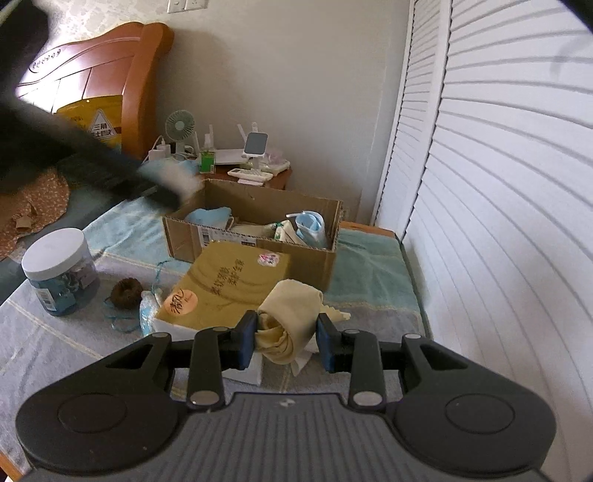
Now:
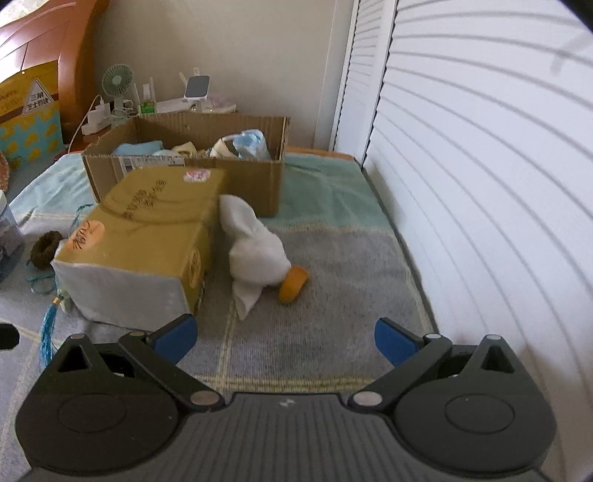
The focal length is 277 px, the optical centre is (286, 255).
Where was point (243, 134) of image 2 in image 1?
[304, 213]
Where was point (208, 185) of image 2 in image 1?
[278, 269]
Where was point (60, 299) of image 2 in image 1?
hidden
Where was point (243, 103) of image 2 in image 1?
[296, 160]
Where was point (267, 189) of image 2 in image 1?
[321, 271]
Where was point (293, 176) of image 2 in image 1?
[342, 253]
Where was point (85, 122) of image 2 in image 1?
[146, 160]
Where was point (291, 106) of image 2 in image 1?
[341, 167]
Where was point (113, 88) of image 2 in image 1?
[176, 133]
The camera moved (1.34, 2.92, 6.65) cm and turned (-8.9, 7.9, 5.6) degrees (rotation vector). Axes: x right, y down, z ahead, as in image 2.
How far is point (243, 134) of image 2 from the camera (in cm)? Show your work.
Same point in image 1: (304, 213)
Lens distortion: too large to triangulate
Estimated depth ≈ 30.6 cm
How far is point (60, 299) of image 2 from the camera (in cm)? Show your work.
Same point in image 1: hidden, so can't triangulate
Estimated depth ≈ 14.6 cm
